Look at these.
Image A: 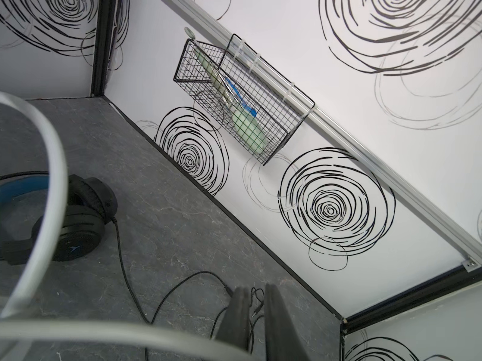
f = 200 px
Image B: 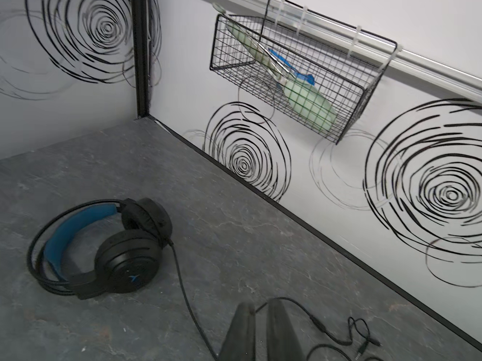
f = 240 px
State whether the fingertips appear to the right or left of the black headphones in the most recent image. right
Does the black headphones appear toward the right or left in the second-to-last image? left
